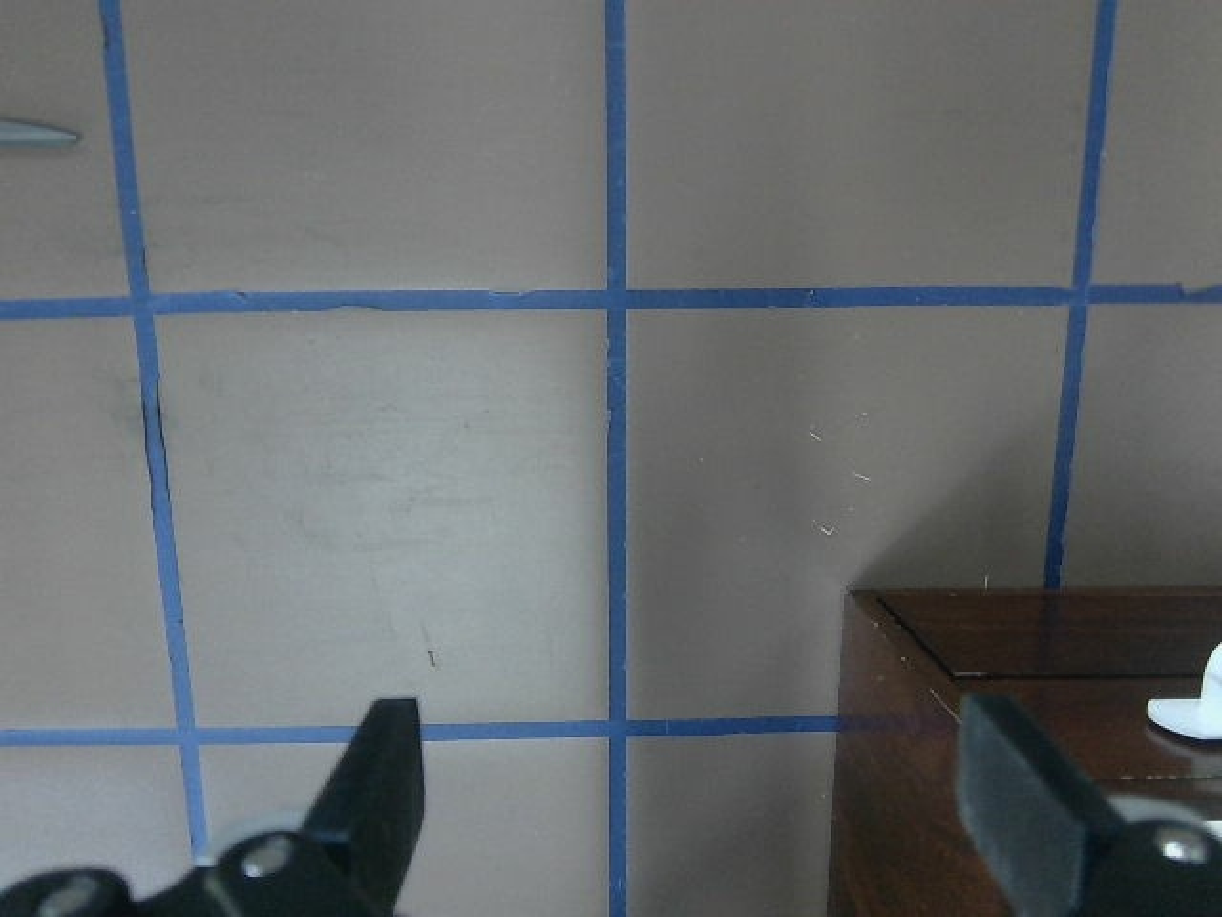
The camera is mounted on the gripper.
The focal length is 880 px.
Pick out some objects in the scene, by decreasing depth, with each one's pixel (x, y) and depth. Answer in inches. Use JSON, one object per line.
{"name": "gray pointed metal object", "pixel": [12, 132], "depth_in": 17.0}
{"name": "dark brown wooden box", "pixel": [1087, 665], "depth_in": 15.4}

